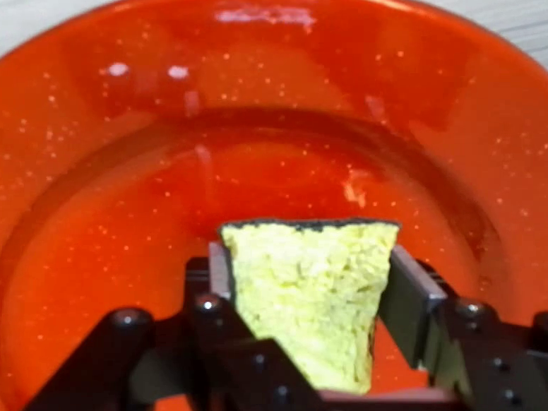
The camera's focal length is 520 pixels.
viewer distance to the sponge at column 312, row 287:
15.4 centimetres
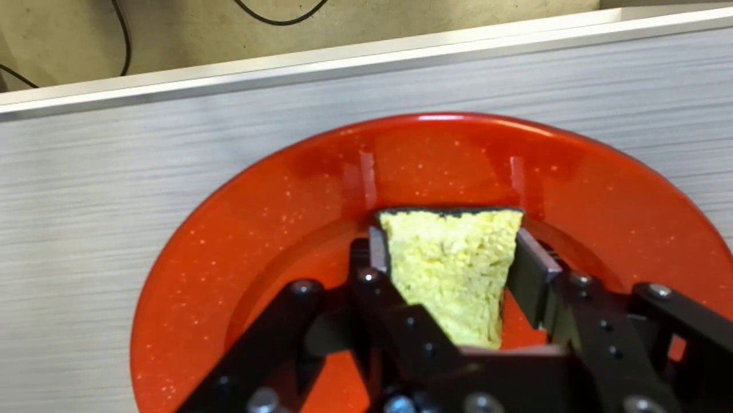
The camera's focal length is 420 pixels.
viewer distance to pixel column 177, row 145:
16.3 centimetres
